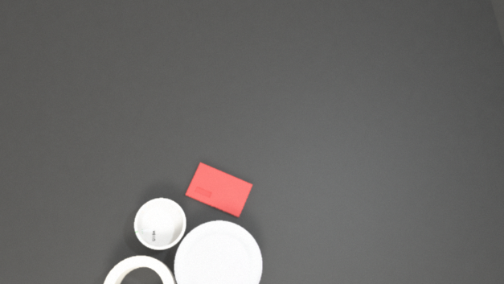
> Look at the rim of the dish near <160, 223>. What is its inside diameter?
0.072 meters
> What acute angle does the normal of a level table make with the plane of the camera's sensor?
73 degrees
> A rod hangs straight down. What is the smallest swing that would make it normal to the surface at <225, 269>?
0 degrees
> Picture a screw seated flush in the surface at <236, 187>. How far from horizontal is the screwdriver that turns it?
90 degrees
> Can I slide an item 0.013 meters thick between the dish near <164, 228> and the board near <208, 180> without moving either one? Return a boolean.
true
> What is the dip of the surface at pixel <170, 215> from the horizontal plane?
0 degrees
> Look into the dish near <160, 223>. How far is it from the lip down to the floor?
0.031 meters
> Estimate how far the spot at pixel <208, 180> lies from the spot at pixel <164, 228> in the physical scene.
0.105 meters
